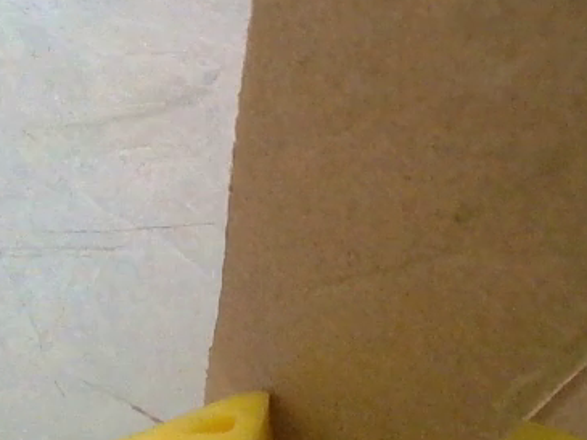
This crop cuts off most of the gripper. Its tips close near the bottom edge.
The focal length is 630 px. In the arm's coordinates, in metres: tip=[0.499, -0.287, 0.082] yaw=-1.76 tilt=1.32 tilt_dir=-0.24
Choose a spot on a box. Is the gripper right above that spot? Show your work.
Box: pixel (541, 44)
Where the gripper would land: (346, 428)
Gap right in the image ~ -0.001 m
Gap up in the image ~ -0.008 m (measured parallel to the ground, though from here the point appears above the landing spot)
Image right, in the arm's axes = (cos(yaw), sin(yaw)) = (cos(-1.76), sin(-1.76)) = (-0.188, -0.982)
Image up, in the arm's axes = (-sin(yaw), cos(yaw)) = (0.982, -0.188)
Move = gap right * image right + gap up * image up = -0.001 * (-0.188, -0.982) + (-0.008) * (0.982, -0.188) = (-0.008, 0.002) m
New position = tip + move = (0.499, -0.287) + (-0.008, 0.002) = (0.491, -0.285) m
Distance to move = sqrt((-0.008)**2 + 0.002**2) = 0.008 m
Lined up (within 0.02 m)? 0.008 < 0.02, so yes
